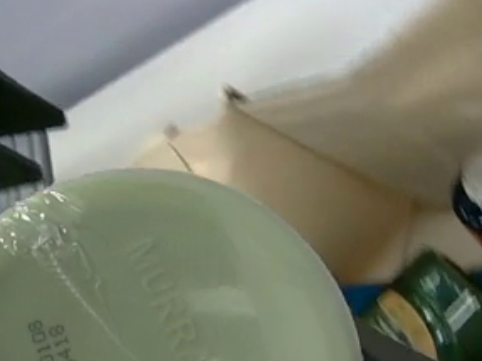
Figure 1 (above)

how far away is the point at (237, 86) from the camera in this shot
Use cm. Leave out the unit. 79.1
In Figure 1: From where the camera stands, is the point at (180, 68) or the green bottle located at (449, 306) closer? green bottle located at (449, 306)
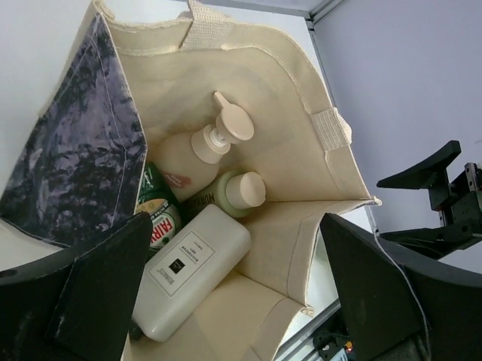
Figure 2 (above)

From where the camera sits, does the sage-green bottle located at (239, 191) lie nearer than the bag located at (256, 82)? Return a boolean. false
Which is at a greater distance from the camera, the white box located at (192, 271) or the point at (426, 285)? white box located at (192, 271)
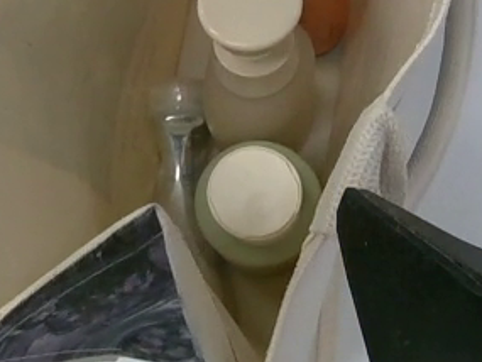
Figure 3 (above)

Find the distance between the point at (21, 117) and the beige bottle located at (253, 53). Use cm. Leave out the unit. 10.9
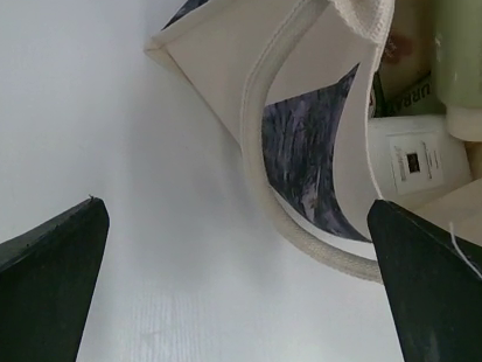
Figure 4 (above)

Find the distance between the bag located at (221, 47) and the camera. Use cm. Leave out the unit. 35.5
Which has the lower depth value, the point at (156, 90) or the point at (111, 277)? point at (111, 277)
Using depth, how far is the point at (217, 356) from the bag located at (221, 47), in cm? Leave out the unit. 24.8
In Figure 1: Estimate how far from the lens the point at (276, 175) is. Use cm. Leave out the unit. 41.5
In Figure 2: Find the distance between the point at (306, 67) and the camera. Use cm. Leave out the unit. 27.2
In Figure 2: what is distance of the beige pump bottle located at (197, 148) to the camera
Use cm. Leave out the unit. 36.3
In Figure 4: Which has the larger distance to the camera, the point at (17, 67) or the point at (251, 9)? point at (17, 67)
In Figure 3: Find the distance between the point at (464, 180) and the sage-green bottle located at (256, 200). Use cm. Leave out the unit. 20.9
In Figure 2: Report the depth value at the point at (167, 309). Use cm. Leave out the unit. 31.8
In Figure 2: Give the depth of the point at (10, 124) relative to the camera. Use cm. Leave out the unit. 38.2
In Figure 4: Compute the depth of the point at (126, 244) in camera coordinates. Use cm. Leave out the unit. 37.1
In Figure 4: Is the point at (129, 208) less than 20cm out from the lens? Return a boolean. false
